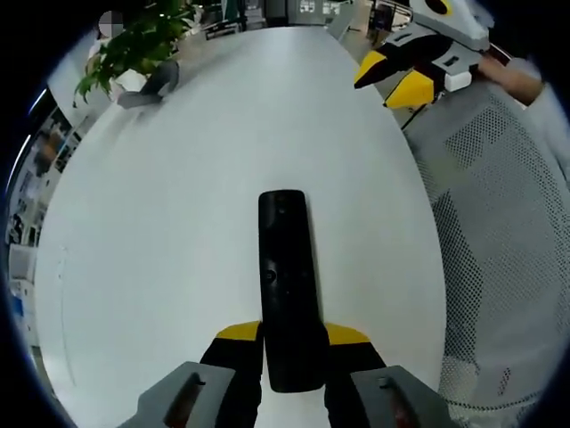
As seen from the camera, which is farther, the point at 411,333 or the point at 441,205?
the point at 441,205

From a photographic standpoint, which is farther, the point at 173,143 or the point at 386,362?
the point at 173,143

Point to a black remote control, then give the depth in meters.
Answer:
(287, 285), 0.111 meters

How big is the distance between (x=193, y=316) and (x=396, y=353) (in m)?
0.169

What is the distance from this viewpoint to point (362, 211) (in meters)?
0.157

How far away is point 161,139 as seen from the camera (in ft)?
0.689

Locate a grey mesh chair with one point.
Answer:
[500,224]

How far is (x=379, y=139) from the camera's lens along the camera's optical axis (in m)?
0.192

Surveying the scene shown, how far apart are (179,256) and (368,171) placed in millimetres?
198

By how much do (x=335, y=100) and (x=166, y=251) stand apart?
0.288 m

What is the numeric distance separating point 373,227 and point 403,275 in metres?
0.049

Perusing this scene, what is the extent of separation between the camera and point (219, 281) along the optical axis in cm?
13.9

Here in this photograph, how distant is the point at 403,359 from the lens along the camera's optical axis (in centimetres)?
10.8

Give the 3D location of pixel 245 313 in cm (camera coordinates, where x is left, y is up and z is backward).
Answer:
(3.7, -6.3, -12.9)

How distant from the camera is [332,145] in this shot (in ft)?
0.612

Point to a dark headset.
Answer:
(147, 85)

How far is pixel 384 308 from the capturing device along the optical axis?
0.417ft

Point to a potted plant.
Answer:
[134, 44]

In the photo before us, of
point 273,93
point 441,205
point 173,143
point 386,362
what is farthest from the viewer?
point 273,93

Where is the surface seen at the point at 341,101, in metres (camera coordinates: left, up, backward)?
(-0.068, 0.188, -0.224)

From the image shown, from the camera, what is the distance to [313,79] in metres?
0.253
